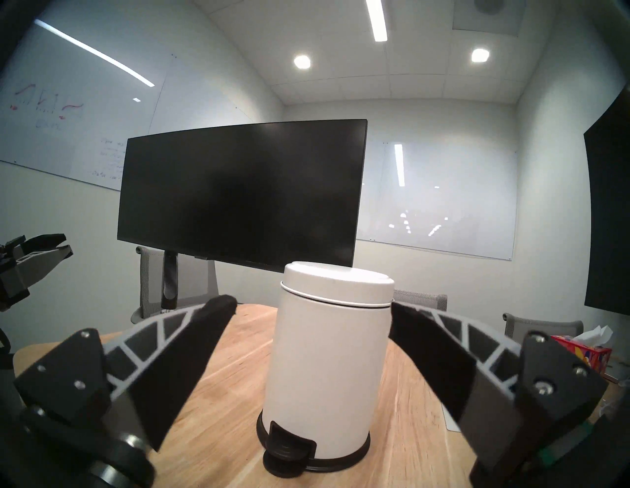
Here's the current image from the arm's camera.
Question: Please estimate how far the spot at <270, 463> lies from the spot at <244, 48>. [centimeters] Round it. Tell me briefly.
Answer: 333 cm

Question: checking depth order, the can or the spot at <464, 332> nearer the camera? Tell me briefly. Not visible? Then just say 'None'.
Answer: The spot at <464, 332> is nearer the lens.

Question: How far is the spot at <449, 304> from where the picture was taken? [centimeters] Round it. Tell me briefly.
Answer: The depth is 244 cm.

